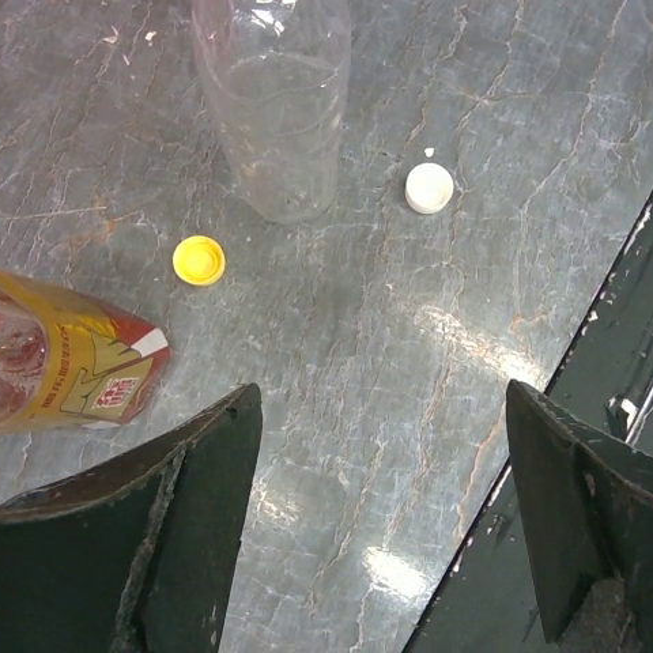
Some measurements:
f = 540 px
fingertips—the white cap seen at 429,180 distance? Reply in plain English.
=> From the end effector fingertips to the white cap seen at 429,180 it is 0.234 m.
fingertips—the yellow cap seen at 199,257 distance? Reply in plain English.
=> From the end effector fingertips to the yellow cap seen at 199,257 it is 0.227 m.
fingertips—the labelled bottle seen at 271,57 distance? Reply in plain English.
=> From the end effector fingertips to the labelled bottle seen at 271,57 it is 0.130 m.
